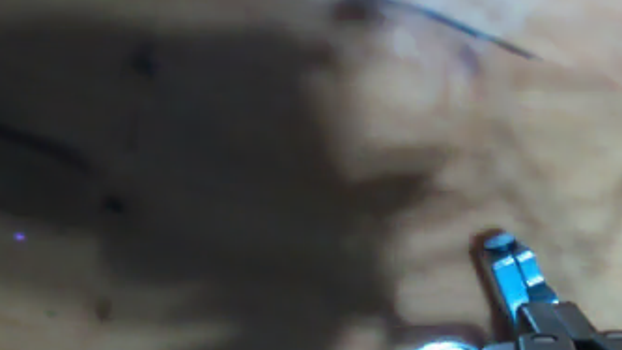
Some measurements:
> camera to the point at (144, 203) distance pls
17.4 inches.
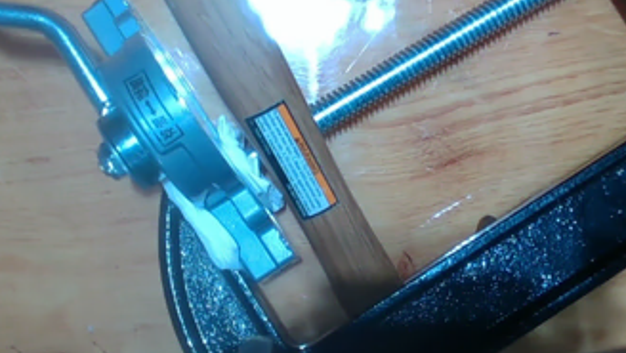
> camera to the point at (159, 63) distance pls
12.9 inches.
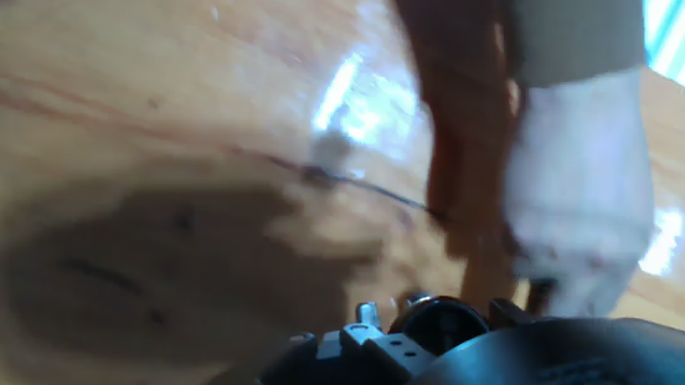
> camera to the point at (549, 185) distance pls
11.3 inches.
